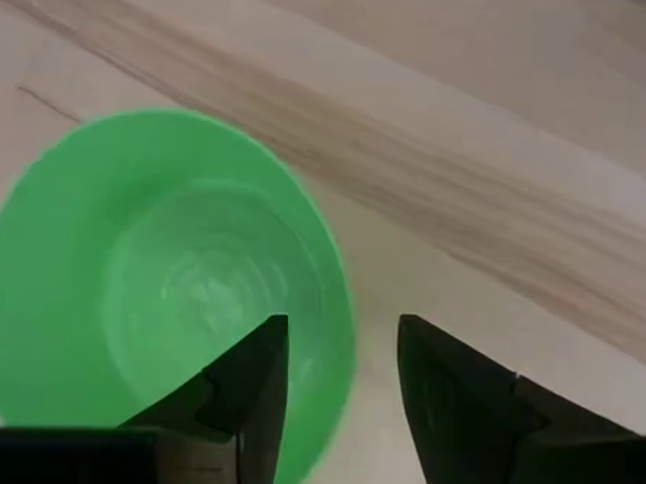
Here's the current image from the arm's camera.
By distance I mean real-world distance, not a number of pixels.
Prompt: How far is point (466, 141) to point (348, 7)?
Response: My estimate is 2.5 in.

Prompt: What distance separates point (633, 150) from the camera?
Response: Depth: 5.7 in.

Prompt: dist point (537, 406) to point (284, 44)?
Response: Straight line: 5.9 in.

